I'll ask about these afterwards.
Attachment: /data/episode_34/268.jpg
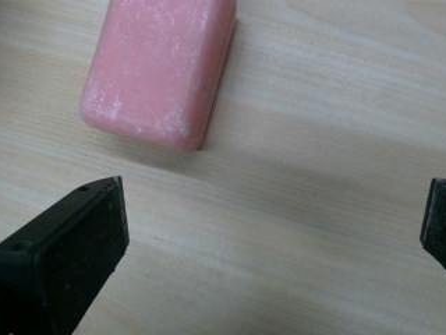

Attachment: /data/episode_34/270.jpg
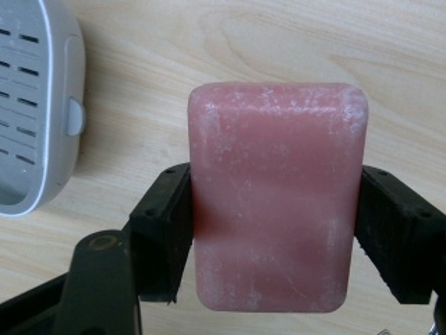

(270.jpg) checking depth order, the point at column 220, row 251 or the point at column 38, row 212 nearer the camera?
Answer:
The point at column 220, row 251
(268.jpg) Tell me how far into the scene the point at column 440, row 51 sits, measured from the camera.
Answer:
133 millimetres
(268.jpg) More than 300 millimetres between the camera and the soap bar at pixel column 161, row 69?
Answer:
No
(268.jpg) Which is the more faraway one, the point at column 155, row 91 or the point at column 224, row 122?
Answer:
The point at column 224, row 122
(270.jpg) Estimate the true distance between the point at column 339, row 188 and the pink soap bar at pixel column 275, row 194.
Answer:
17 millimetres
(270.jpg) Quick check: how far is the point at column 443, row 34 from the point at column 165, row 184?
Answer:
191 millimetres
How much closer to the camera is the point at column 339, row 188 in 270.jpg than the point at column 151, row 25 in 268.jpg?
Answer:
51 millimetres
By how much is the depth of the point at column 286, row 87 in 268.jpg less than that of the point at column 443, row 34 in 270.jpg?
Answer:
24 millimetres
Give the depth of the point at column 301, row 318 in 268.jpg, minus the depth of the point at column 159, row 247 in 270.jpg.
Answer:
68 millimetres
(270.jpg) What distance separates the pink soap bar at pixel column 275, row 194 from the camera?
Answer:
81 millimetres
